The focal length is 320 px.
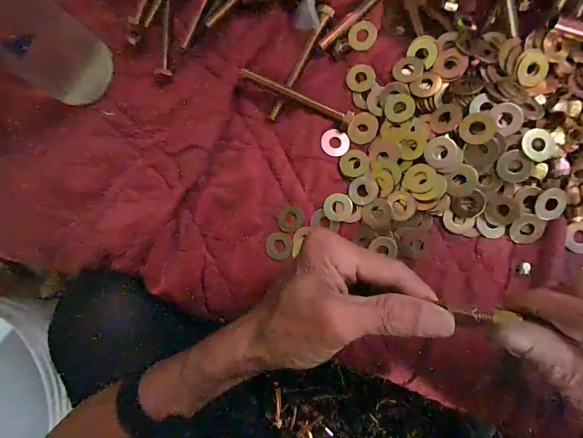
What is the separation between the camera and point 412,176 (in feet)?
0.854

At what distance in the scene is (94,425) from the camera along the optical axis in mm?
274

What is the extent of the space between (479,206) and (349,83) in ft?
0.493

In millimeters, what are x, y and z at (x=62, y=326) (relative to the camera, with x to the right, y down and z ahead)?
(-202, 95, 283)

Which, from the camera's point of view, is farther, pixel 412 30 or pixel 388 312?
pixel 412 30

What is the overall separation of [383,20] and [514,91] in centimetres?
12.3

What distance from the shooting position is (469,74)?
0.258 m

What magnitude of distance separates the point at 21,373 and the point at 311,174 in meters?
0.791

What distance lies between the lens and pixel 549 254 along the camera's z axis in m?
0.252

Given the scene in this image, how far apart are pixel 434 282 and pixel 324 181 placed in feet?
0.411

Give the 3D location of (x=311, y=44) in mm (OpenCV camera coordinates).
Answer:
(18, -153, 281)

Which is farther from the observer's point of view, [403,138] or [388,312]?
[403,138]

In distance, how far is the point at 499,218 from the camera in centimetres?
25.7

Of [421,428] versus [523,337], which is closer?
[523,337]

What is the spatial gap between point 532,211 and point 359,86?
173 mm

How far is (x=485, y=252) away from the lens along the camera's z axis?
0.263 meters

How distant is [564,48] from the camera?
0.250 metres

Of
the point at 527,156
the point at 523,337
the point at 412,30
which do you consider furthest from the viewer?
the point at 412,30

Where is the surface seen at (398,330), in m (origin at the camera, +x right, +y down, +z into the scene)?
(0.060, 0.063, 0.179)

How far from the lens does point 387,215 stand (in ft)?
0.877

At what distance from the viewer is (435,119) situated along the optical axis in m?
0.262

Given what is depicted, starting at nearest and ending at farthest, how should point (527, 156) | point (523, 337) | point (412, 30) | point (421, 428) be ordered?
point (523, 337)
point (527, 156)
point (412, 30)
point (421, 428)

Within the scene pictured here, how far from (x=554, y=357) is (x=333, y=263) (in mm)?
112
